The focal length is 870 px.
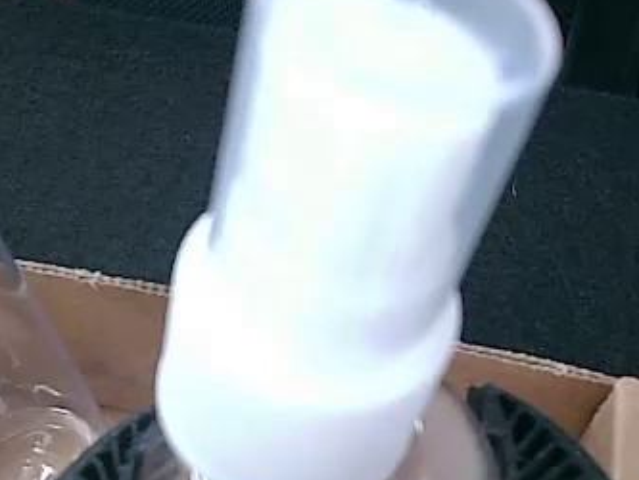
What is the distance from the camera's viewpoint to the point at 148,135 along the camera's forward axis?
233 mm

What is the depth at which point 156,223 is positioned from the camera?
216 mm

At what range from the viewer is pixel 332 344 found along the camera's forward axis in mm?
79

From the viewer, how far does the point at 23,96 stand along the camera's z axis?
0.244 metres

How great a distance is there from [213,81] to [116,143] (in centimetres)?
3.2

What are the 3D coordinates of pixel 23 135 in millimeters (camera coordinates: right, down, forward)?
(-79, -28, 236)

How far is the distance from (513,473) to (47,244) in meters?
0.144

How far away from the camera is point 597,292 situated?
7.73 inches

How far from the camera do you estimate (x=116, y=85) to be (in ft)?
0.801

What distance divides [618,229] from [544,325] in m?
0.032

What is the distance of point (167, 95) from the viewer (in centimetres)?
24.1

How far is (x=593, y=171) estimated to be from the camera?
21.7 centimetres

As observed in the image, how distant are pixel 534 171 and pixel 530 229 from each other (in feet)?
0.060

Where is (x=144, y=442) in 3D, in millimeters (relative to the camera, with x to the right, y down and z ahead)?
(-23, 27, 113)

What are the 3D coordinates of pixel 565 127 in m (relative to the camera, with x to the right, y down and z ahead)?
(0.063, -0.029, 0.228)

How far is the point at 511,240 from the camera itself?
0.210m
